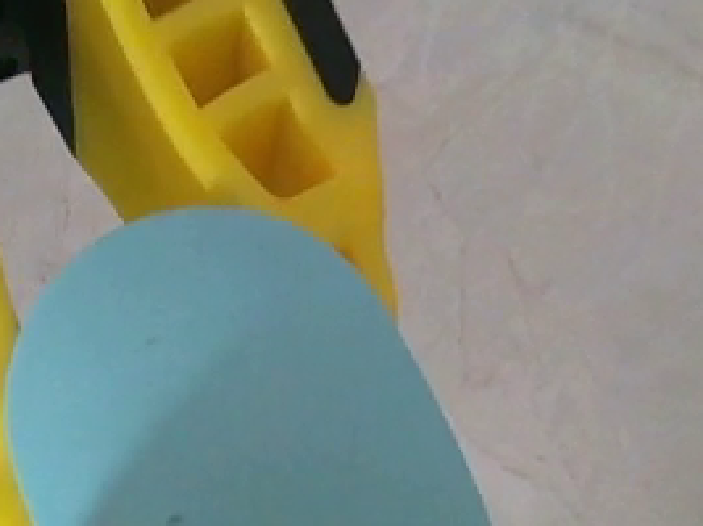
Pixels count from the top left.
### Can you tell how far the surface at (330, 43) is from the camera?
About 12.4 cm

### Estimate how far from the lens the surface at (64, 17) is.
About 13.0 cm

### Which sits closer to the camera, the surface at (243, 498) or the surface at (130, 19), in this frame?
The surface at (243, 498)

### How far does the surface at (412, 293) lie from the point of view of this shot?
About 38.6 cm

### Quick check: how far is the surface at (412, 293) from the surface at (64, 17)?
About 26.6 cm

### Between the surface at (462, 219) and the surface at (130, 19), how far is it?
About 29.3 cm

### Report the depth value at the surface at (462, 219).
About 40.1 cm

